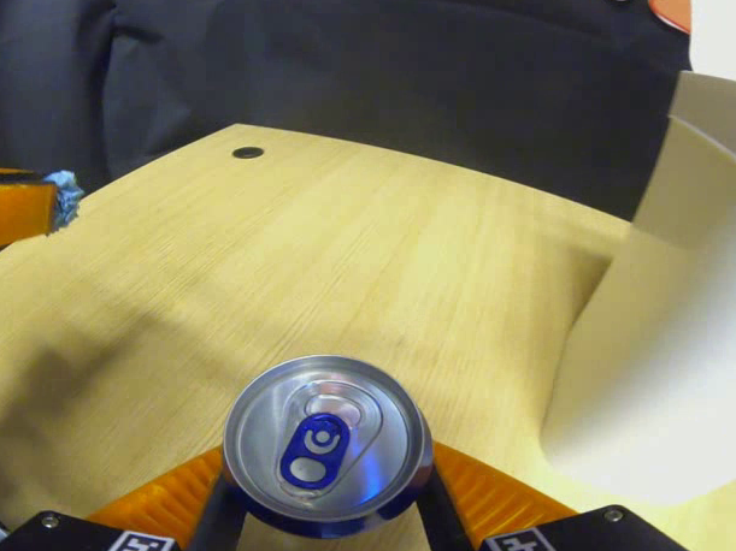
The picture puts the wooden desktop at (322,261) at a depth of 17 inches.
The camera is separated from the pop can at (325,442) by 4 inches.
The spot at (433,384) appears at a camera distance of 13 inches.
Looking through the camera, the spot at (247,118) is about 23 inches away.
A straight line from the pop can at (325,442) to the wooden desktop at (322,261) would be 14 inches long.
